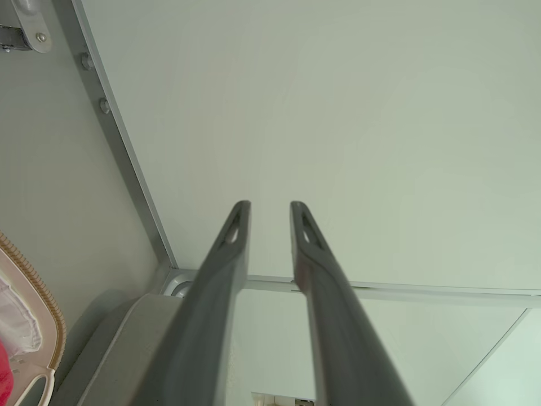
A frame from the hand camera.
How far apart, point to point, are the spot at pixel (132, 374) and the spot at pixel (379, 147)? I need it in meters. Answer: Approximately 0.68 meters.
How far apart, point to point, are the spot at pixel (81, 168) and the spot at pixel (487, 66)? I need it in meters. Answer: Approximately 0.83 meters.
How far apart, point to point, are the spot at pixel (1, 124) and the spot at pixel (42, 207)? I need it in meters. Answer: Approximately 0.16 meters.
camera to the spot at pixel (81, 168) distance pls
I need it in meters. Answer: It's roughly 0.59 meters from the lens.
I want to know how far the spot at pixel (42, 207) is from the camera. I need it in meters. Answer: Its depth is about 0.50 meters.
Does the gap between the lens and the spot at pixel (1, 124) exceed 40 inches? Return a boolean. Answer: False
